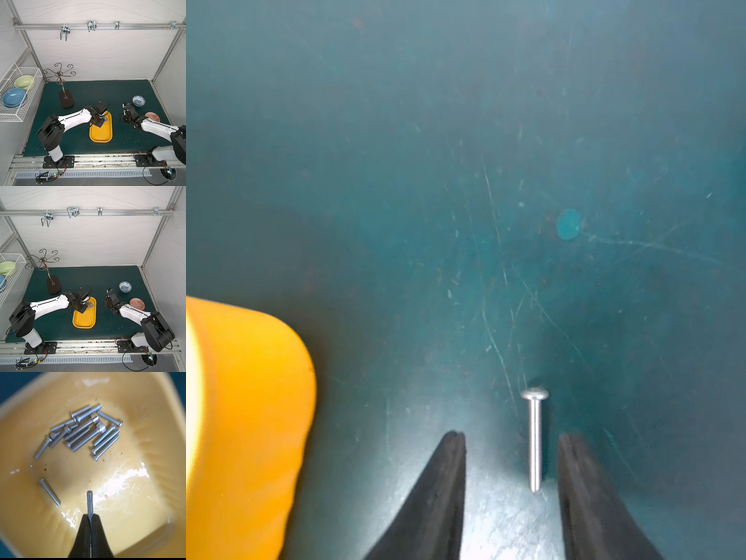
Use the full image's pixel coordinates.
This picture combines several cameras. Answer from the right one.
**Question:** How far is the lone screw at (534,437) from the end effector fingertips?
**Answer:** about 4.6cm

